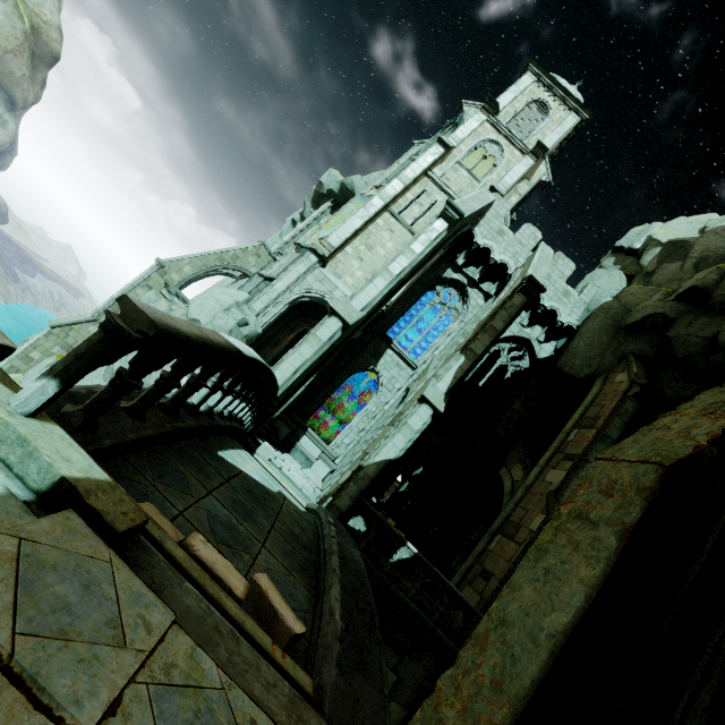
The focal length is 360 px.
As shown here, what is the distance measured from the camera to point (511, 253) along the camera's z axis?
19.4m

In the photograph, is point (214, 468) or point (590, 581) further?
point (214, 468)

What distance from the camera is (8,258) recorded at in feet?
171

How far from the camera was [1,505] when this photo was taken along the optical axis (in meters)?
1.85

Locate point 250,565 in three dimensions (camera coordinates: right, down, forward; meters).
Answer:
(-1.20, 2.18, 3.88)

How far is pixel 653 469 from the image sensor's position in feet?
9.10

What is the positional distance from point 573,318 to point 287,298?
15.0m

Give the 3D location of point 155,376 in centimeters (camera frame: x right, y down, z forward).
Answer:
(-835, 57, 1463)

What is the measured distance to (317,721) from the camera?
8.36 ft

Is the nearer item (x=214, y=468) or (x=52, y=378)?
(x=52, y=378)

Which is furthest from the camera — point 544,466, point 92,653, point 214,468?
point 544,466

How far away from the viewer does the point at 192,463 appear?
473 cm

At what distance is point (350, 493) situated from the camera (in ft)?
36.9

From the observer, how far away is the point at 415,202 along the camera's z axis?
20.7 meters

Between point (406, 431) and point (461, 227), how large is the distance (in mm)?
10280

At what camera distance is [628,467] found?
9.78ft

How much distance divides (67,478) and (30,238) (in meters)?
104

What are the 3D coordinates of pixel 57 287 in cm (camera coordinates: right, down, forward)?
(-5248, -1295, 6231)

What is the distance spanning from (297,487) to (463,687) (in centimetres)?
946

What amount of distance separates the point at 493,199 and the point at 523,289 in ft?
25.1

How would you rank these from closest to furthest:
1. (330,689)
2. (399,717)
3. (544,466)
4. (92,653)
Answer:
(92,653) → (330,689) → (399,717) → (544,466)

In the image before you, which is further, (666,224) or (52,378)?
(666,224)

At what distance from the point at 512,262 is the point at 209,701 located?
68.4 feet
